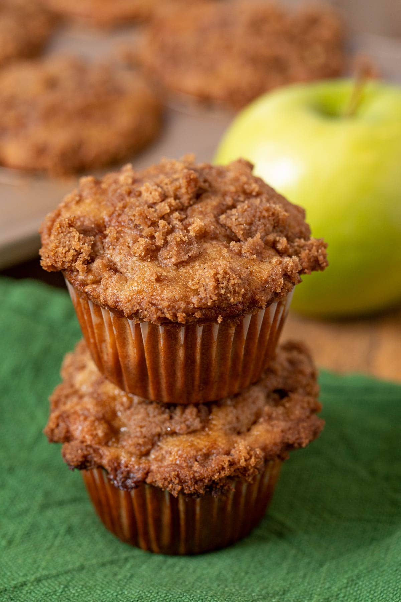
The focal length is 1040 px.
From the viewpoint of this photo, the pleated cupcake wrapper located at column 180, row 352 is 28.4 centimeters away.
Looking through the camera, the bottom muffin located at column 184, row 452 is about 29.3 centimeters away.
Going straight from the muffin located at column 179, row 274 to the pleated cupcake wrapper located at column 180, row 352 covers 2.3 centimeters.
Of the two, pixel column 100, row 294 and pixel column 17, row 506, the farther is pixel column 17, row 506.
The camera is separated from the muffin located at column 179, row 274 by 27.4 centimeters.
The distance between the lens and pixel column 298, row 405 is 30.9 centimeters.
